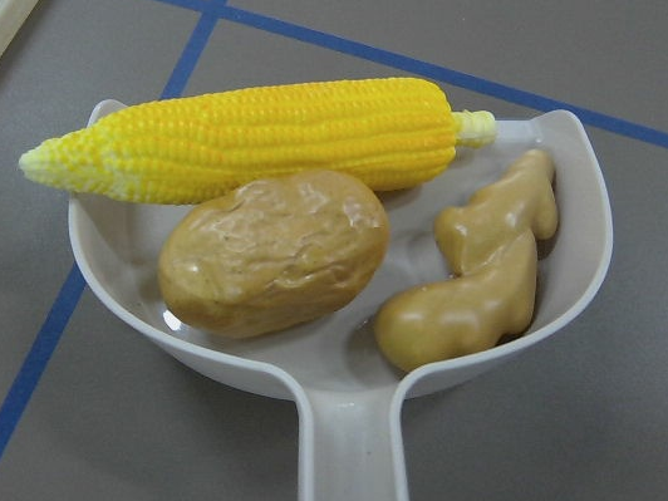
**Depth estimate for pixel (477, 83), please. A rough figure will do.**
33cm

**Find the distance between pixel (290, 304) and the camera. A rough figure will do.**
21cm

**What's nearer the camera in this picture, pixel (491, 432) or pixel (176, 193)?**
Pixel (176, 193)

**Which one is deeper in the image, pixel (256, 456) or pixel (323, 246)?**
Pixel (256, 456)

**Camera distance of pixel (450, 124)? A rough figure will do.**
25cm

